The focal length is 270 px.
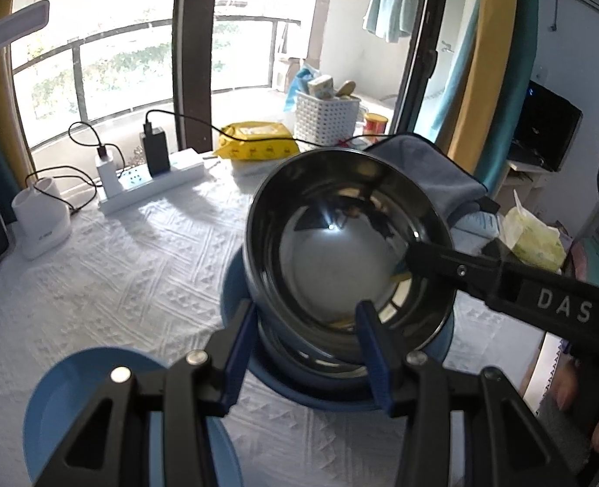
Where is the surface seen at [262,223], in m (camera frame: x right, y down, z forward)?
(-0.019, -0.010, 0.135)

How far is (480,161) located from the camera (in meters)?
0.863

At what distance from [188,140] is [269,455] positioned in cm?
56.7

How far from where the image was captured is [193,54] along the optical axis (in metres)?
0.392

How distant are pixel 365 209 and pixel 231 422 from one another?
0.627 ft

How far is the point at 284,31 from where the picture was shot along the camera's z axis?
5.584ft

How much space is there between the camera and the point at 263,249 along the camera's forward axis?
0.134 m

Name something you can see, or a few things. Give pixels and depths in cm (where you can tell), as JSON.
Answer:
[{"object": "lighter blue plate", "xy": [72, 400]}, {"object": "dark blue plate", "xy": [237, 291], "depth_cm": 17.9}, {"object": "white cloth", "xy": [133, 273], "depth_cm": 26.3}]

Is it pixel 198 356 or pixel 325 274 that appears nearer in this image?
pixel 198 356

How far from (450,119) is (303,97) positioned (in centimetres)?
76.0

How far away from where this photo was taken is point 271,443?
6.44 inches

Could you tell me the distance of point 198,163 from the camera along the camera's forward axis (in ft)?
1.317

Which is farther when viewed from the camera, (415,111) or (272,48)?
(272,48)

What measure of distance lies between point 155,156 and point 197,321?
0.871 ft

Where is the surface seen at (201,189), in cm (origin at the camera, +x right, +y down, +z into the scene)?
(-15.3, -8.4, 38.9)

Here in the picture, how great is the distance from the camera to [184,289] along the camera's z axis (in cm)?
26.0

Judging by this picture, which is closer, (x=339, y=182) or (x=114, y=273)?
(x=339, y=182)

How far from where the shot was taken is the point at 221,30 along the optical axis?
4.731ft
